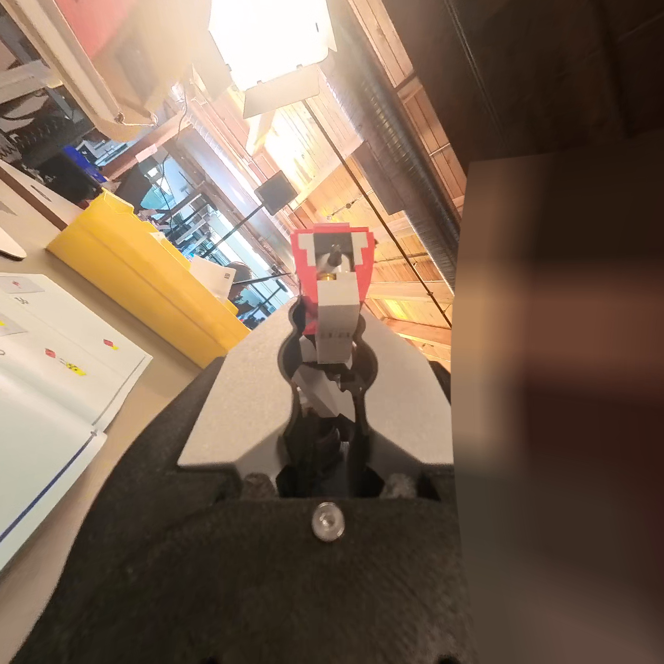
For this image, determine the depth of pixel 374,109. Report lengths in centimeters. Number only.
217.8
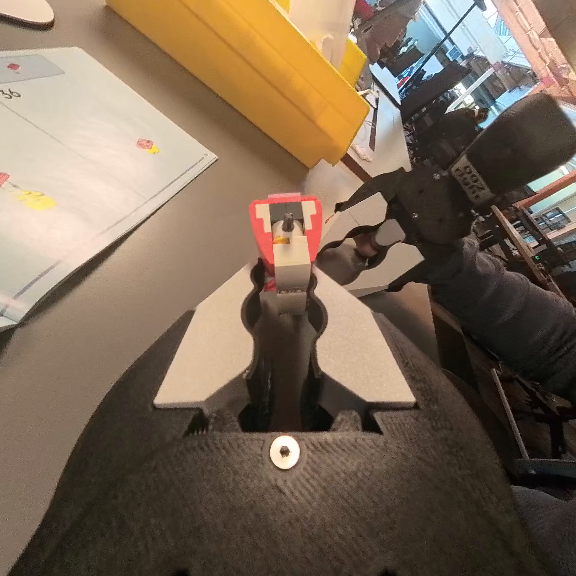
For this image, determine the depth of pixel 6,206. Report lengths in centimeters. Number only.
11.2
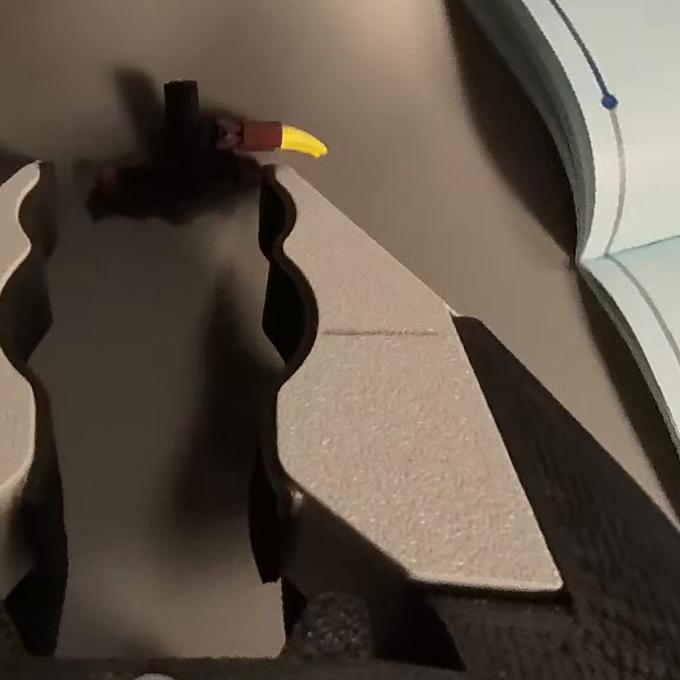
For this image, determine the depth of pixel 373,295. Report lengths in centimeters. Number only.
10.2
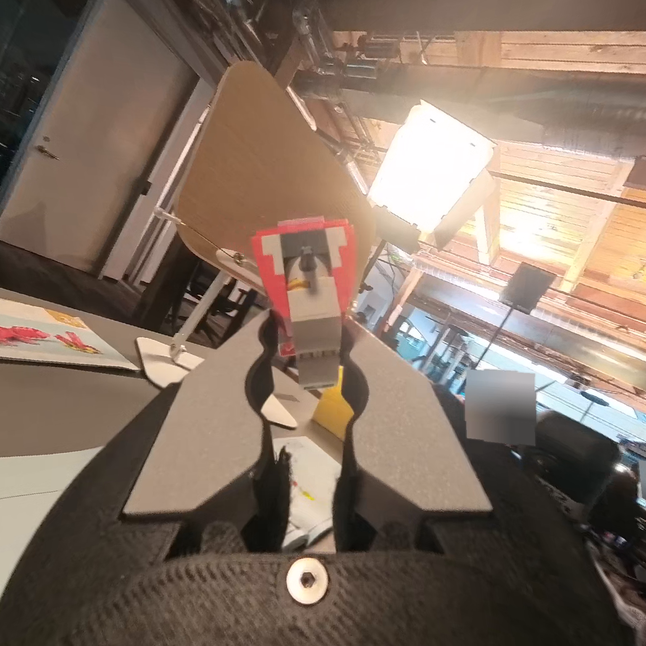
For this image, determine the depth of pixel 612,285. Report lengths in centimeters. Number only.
520.4
